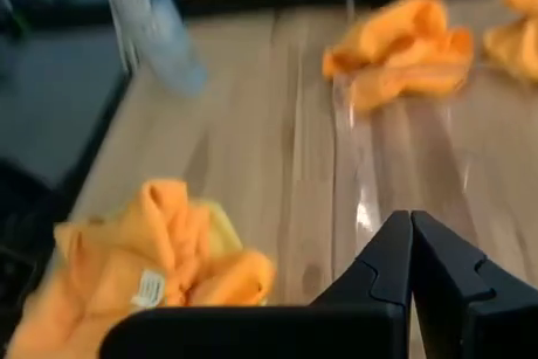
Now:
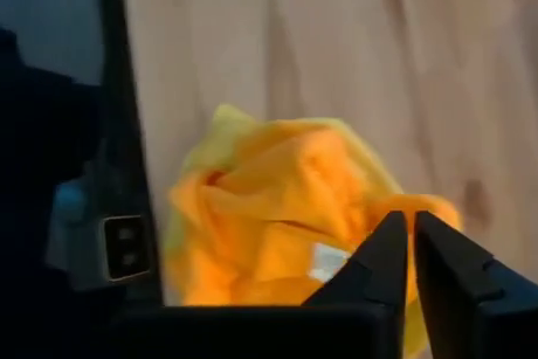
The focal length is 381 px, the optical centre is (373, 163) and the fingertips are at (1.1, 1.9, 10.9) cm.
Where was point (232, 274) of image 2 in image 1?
[75, 307]
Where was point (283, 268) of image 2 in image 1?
[114, 297]
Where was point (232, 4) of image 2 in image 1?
[180, 131]
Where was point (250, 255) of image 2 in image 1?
[92, 287]
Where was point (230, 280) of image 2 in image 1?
[72, 313]
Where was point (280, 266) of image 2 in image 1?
[112, 295]
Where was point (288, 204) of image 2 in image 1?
[131, 231]
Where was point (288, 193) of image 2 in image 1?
[131, 222]
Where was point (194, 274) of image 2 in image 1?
[42, 307]
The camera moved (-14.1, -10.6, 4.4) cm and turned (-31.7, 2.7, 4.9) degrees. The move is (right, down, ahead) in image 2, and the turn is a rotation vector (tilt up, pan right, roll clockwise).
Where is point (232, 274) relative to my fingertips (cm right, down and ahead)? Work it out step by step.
Match in image 1: (75, 307)
Lens distortion: small
Corrected for the turn = (75, 307) rotated by (31.7, -2.7, -4.9) degrees = (70, 115)
Disparity in x = 70 − 232 = -162 px
Pixels from centre = 70 − 373 = -303 px
Depth = (focal length × move right − pixels from centre × move ahead) ÷ disparity = (381 × (-14.1) − (-303) × 4.4) ÷ (-162) = (-5372.1 − (-1333.2)) ÷ (-162) = -4038.9 ÷ (-162) = 24.9 cm
Right of the camera = (x − centre x) × depth ÷ focal length = (232 − 373) × 24.9 ÷ 381 = -9.2 cm
Down from the camera = (y − centre y) × depth ÷ focal length = (274 − 163) × 24.9 ÷ 381 = 7.3 cm
Offset = (right, down, depth) − fingertips = (-9.2, 7.3, 24.9) − (1.1, 1.9, 10.9) = (-10.3, 5.4, 14.0) cm
Would closing now pinch that exact spot? no
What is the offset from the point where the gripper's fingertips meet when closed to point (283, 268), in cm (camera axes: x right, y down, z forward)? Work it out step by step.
Match in image 1: (114, 297)
Lens distortion: small
Corrected for the turn = (114, 297) rotated by (31.7, -2.7, -4.9) degrees = (104, 103)
Disparity in x = 104 − 283 = -179 px
Pixels from centre = 104 − 373 = -269 px
Depth = (focal length × move right − pixels from centre × move ahead) ÷ disparity = (381 × (-14.1) − (-269) × 4.4) ÷ (-179) = (-5372.1 − (-1183.6)) ÷ (-179) = -4188.5 ÷ (-179) = 23.4 cm
Right of the camera = (x − centre x) × depth ÷ focal length = (283 − 373) × 23.4 ÷ 381 = -5.5 cm
Down from the camera = (y − centre y) × depth ÷ focal length = (268 − 163) × 23.4 ÷ 381 = 6.4 cm
Offset = (right, down, depth) − fingertips = (-5.5, 6.4, 23.4) − (1.1, 1.9, 10.9) = (-6.6, 4.5, 12.5) cm
Would closing now pinch that exact spot? no
